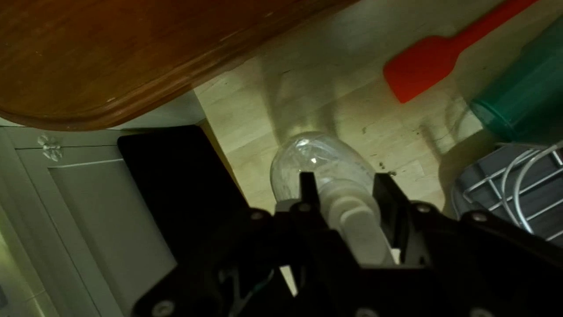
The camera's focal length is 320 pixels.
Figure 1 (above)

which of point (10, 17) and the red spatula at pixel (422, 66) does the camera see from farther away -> That's the red spatula at pixel (422, 66).
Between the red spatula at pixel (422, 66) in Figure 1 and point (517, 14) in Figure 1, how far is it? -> Around 12.5 centimeters, point to point.
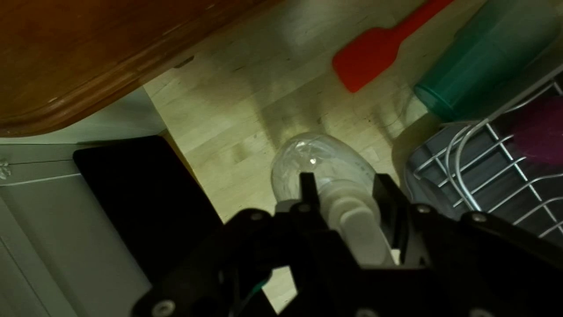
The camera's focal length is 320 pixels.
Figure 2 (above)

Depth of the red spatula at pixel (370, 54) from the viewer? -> I'd say 42.1 centimeters.
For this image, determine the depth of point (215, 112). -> Its depth is about 43.5 centimeters.
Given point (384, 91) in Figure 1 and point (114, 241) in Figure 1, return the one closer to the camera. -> Point (384, 91) in Figure 1, I think.
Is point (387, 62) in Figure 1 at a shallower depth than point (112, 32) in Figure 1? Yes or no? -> No.
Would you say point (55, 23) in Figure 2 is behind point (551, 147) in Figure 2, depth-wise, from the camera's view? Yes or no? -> No.
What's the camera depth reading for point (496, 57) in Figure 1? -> 39.6 centimeters.
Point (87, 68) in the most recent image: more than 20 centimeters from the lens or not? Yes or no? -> Yes.
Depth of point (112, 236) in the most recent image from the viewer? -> About 82.5 centimeters from the camera.
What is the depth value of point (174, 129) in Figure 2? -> The depth is 43.5 centimeters.
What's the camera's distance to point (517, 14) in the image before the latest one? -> Around 38.9 centimeters.
